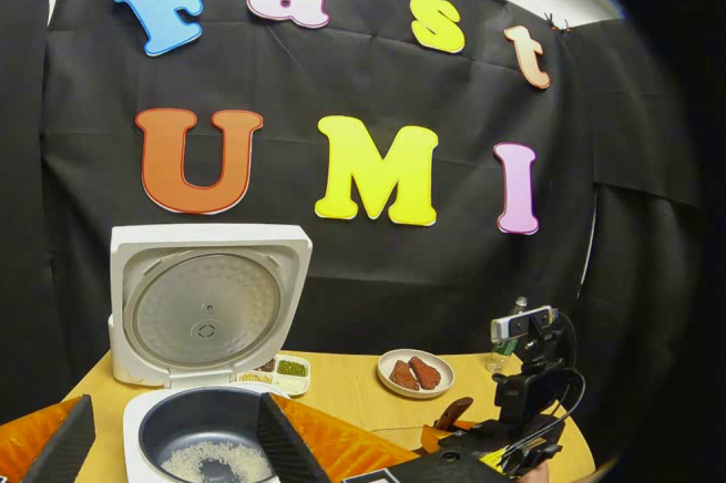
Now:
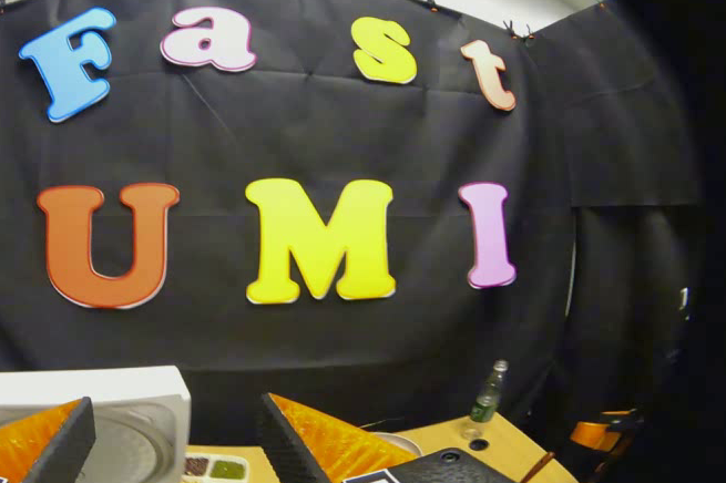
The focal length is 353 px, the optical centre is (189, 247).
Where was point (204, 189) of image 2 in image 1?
[283, 119]
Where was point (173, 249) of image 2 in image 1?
[255, 166]
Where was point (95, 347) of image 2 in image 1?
hidden
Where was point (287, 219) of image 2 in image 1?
[351, 150]
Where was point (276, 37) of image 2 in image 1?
[346, 3]
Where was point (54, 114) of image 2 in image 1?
[151, 49]
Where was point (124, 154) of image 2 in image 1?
[215, 86]
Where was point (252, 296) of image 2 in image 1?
[318, 210]
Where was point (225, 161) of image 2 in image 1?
[302, 98]
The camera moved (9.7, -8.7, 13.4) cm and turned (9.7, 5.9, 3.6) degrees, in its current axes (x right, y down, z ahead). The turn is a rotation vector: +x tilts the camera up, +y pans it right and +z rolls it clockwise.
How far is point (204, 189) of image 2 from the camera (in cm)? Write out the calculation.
In image 1: (283, 119)
Lens distortion: too large to triangulate
Estimated depth ≈ 73.2 cm
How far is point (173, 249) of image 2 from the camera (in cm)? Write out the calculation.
In image 1: (255, 166)
Lens distortion: too large to triangulate
Estimated depth ≈ 73.3 cm
